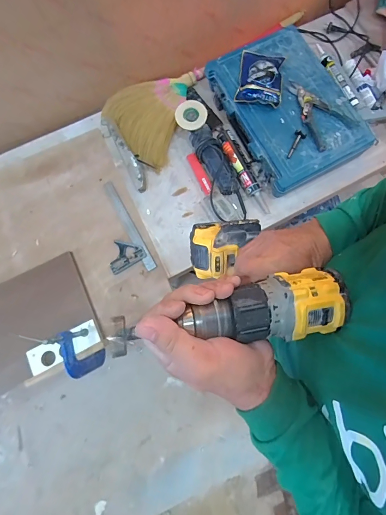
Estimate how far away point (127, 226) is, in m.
0.898
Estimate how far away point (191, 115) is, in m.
0.923
